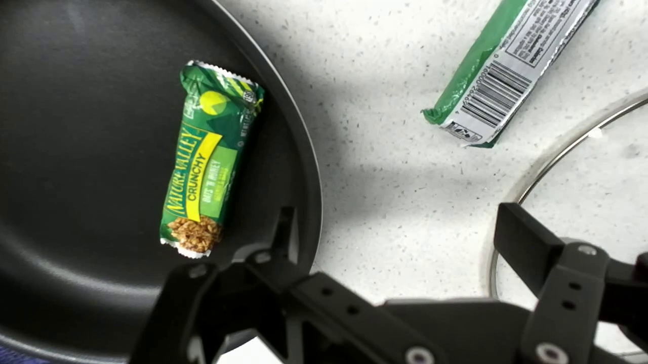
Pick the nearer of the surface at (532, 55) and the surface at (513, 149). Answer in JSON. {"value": "surface at (532, 55)"}
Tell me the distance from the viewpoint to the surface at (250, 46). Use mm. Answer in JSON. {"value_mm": 163}
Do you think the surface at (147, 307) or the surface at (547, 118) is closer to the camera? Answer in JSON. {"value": "surface at (547, 118)"}
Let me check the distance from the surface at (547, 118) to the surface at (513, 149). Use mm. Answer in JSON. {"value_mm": 28}
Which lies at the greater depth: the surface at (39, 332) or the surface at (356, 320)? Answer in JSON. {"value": "surface at (39, 332)"}
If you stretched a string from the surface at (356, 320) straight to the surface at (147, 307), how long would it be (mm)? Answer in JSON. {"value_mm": 273}
